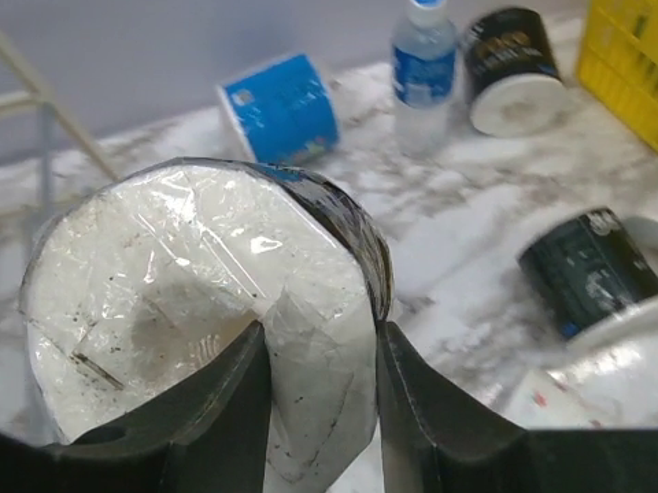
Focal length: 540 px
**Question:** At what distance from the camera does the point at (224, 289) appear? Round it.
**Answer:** 13 centimeters.

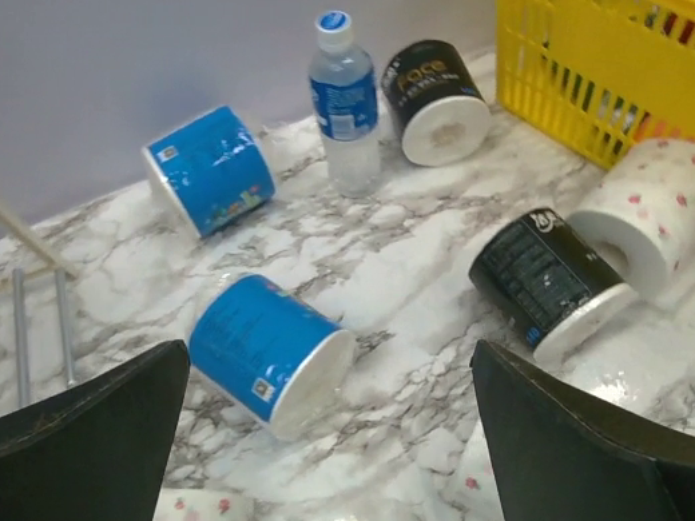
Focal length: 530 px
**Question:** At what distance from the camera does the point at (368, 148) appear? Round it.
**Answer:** 56 centimeters.

